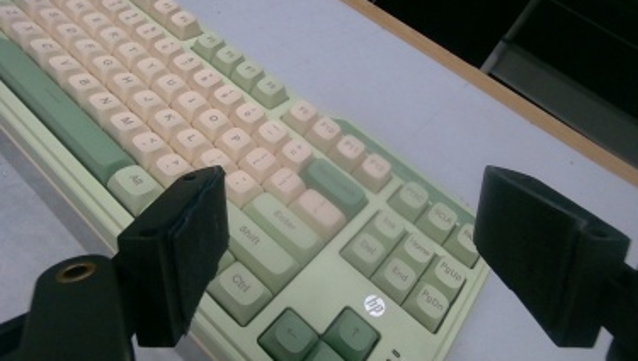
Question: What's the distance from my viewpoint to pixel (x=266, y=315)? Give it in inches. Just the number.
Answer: 6.1

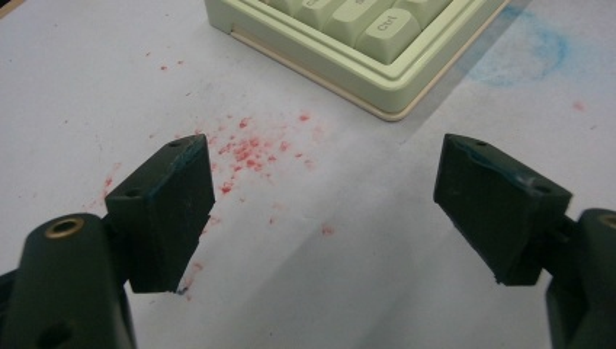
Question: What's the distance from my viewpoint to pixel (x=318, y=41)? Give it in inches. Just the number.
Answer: 5.6

